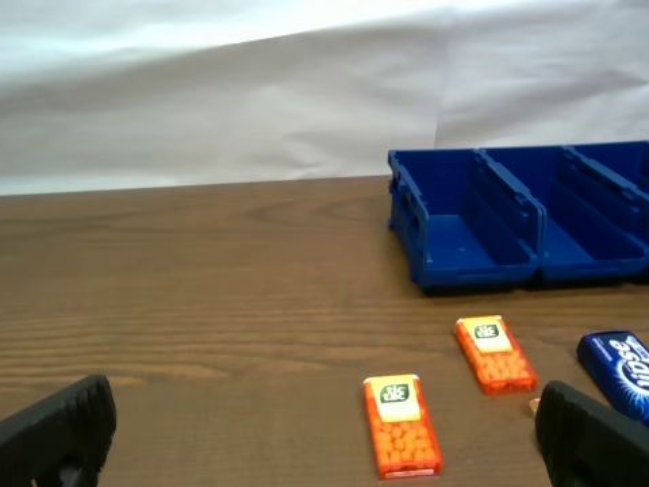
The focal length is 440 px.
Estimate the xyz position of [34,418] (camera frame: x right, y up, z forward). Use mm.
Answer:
(-51, -31, 75)

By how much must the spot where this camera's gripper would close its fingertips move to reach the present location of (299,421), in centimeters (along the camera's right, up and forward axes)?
(-1.5, -8.1, 19.0)

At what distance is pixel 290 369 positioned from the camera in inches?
12.76

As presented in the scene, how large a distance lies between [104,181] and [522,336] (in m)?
0.55

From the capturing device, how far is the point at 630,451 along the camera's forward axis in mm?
67

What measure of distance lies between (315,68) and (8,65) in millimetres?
368

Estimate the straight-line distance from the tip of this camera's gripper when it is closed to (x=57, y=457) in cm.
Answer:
5.1

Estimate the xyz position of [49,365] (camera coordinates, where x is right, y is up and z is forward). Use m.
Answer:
(-0.210, -0.094, 0.328)

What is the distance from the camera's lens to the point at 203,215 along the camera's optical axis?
0.53 meters

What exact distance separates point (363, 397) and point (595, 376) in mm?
162

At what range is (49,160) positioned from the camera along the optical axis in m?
0.57

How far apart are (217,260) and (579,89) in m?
0.52

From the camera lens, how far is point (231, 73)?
0.54 metres

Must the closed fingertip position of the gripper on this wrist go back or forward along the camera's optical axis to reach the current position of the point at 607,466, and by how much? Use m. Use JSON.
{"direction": "back", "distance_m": 0.027}

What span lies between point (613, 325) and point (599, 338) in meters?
0.06

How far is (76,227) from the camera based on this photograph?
0.51m

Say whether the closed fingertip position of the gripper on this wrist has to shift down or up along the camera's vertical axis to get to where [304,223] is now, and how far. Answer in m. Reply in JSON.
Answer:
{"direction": "up", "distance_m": 0.059}

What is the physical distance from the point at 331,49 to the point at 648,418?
1.538ft

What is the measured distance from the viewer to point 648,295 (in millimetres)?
391

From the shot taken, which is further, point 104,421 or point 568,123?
point 568,123

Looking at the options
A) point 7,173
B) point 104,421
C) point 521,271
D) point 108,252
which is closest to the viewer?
point 104,421

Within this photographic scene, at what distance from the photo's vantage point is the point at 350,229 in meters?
0.50

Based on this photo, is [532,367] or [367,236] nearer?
[532,367]

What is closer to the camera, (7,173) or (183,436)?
(183,436)

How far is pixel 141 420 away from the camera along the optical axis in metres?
0.29

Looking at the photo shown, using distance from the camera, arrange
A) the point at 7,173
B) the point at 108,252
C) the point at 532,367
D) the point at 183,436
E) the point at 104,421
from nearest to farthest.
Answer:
1. the point at 104,421
2. the point at 183,436
3. the point at 532,367
4. the point at 108,252
5. the point at 7,173

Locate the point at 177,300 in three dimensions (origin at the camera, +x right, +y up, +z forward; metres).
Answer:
(-0.133, -0.052, 0.393)
